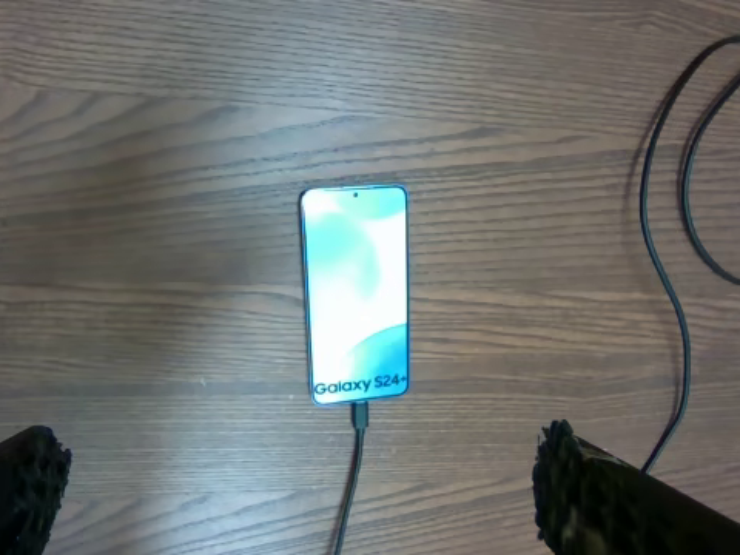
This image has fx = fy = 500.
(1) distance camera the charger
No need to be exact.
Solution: 39 centimeters
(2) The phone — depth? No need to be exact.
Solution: 36 centimeters
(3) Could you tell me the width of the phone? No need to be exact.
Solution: 7 centimeters
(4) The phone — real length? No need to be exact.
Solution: 16 centimeters
